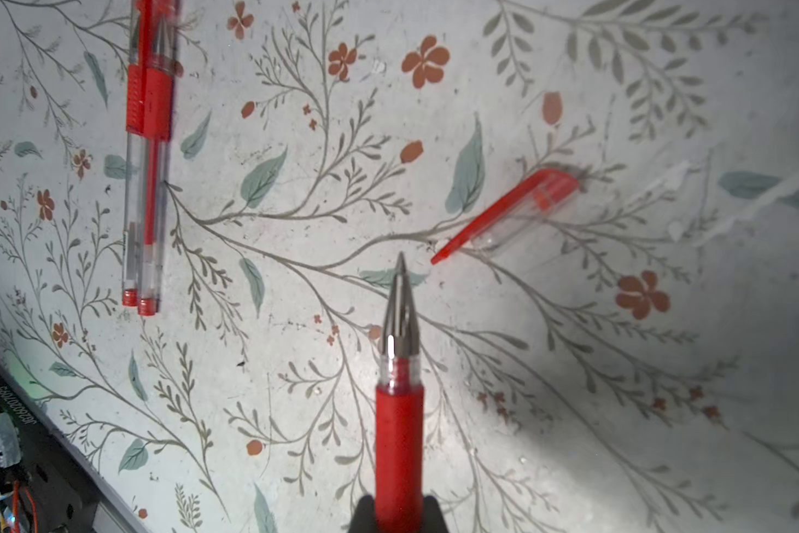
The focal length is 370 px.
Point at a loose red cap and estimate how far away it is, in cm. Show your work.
Pixel: (508, 215)
Endpoints: (493, 203), (516, 235)
Size in pixels = √((516 - 493)² + (235 - 203)²) = 39 px
Real size ≈ 1.3 cm
Distance = focal length · real size / size in pixels = 370 · 1.3 / 39 = 12.3 cm
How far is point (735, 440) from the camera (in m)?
0.108
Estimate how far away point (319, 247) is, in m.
0.157
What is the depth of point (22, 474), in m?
0.253
